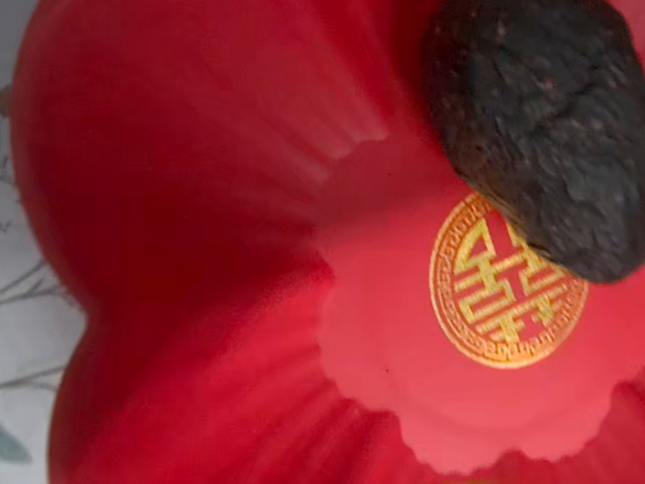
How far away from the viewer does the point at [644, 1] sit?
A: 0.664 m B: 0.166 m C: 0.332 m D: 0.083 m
B
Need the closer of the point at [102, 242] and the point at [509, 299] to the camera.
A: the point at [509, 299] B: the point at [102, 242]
B
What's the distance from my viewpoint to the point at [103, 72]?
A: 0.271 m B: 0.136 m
B
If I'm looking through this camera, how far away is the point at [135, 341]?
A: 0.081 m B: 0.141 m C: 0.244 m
B
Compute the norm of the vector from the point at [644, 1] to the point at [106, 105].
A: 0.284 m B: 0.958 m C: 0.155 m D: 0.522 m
C
